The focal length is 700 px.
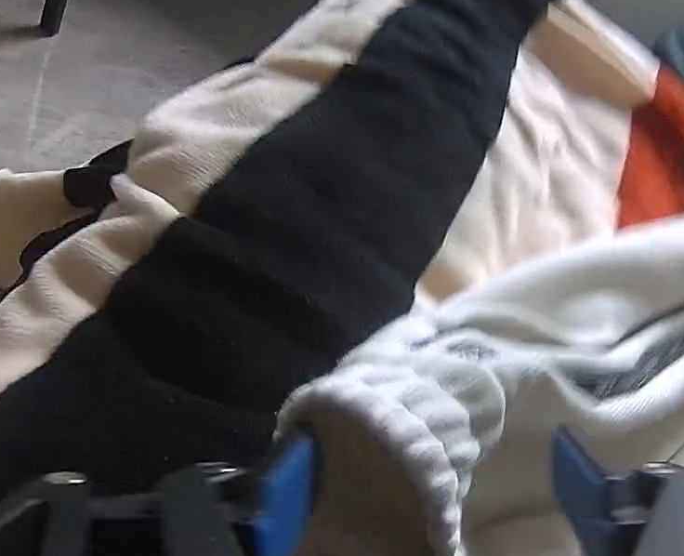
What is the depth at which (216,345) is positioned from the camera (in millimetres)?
237

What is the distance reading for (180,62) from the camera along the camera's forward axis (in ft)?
4.525

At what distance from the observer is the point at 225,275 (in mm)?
253

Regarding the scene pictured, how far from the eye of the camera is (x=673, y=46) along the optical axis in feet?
4.697

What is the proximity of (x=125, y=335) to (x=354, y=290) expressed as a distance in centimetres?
9.3

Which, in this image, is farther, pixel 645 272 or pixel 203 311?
pixel 645 272

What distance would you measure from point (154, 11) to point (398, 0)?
1160mm

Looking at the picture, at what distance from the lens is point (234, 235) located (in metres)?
0.265

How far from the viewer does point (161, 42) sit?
1.385 m

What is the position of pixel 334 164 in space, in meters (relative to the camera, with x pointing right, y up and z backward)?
(-0.004, 0.050, -0.305)

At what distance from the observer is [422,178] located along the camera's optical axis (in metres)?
0.328

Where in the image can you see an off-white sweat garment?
(665, 294)

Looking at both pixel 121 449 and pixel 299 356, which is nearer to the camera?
pixel 121 449

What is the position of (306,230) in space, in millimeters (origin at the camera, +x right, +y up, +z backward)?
(-15, 19, -278)

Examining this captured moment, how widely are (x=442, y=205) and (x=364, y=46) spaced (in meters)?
0.122

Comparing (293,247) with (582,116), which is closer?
(293,247)

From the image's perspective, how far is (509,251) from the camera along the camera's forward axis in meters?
0.348

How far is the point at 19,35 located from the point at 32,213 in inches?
42.33
